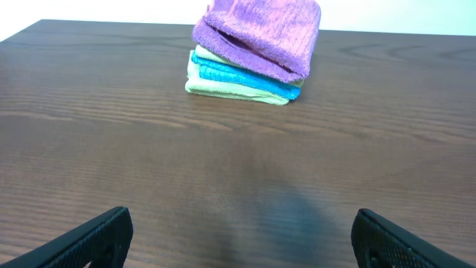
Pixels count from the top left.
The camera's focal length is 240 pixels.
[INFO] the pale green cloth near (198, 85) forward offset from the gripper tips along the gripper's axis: 273 mm
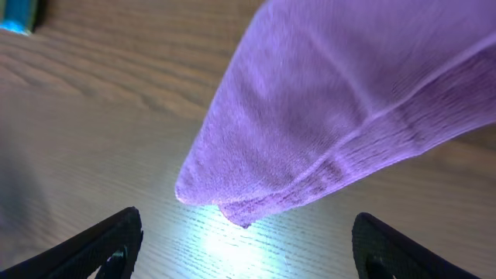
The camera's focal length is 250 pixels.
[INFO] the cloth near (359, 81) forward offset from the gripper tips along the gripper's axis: 93 mm
